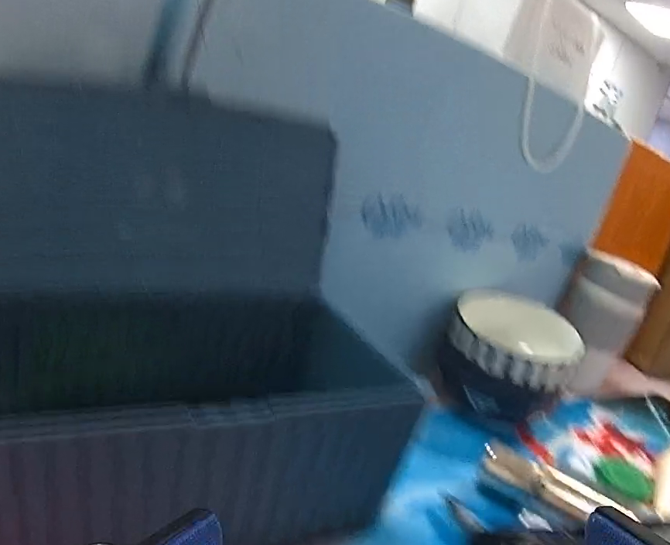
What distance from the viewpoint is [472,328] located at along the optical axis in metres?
0.441

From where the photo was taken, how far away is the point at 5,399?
26.1 centimetres

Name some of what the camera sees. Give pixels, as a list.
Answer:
- picture mat (598, 450)
- box (171, 412)

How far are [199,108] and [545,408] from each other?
1.125 ft

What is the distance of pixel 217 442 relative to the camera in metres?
0.213

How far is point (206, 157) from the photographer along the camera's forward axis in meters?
0.300

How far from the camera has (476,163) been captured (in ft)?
1.421

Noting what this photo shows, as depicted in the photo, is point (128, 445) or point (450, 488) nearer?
point (128, 445)

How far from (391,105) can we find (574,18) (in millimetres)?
230

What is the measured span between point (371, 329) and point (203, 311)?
0.553 ft

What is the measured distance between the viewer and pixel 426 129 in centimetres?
39.3

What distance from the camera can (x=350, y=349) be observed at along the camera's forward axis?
0.320 metres

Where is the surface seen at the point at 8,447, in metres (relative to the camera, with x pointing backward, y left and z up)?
(-0.164, 0.110, -0.052)

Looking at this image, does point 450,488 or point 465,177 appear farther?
point 465,177

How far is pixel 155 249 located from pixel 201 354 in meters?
0.068

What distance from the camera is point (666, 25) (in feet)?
13.783

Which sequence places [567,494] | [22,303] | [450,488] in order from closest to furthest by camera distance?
[22,303] < [567,494] < [450,488]

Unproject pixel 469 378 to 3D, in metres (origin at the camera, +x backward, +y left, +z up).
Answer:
(-0.437, -0.105, -0.082)
